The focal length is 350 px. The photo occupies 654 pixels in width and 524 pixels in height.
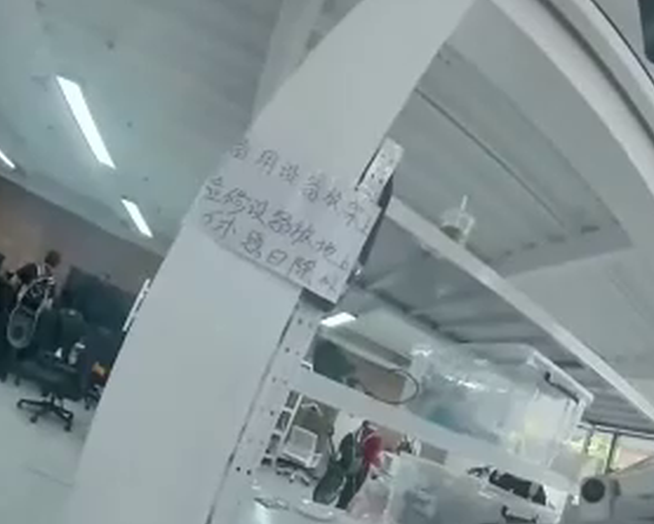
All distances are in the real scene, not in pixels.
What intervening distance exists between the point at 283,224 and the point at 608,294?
103.54 inches

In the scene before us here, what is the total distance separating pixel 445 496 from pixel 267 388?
844mm

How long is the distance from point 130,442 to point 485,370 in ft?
3.065

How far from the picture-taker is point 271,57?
175.8 cm

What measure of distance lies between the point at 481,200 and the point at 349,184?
1.736 m

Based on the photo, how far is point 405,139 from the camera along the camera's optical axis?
2070mm

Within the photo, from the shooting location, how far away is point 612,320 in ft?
7.648

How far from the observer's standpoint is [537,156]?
1.675m

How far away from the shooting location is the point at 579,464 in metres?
0.824

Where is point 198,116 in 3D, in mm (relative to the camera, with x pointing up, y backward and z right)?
(1119, -2767, -973)

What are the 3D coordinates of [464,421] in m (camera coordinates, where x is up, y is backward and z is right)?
(-0.476, -0.939, 0.412)

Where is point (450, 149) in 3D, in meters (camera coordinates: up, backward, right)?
(0.660, -1.962, 0.662)

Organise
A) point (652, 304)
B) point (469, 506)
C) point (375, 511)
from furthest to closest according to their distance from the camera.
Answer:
point (652, 304) > point (375, 511) > point (469, 506)

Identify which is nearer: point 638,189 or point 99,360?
point 638,189

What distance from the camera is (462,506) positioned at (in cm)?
91.9

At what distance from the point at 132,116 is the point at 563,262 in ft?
11.640

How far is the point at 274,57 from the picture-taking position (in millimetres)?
1756

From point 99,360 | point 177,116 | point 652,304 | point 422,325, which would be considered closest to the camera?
point 422,325

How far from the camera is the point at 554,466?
32.39 inches

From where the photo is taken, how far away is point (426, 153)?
2082mm

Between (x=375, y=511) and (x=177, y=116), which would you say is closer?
(x=375, y=511)

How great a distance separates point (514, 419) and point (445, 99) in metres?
1.549

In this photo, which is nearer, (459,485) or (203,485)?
(203,485)
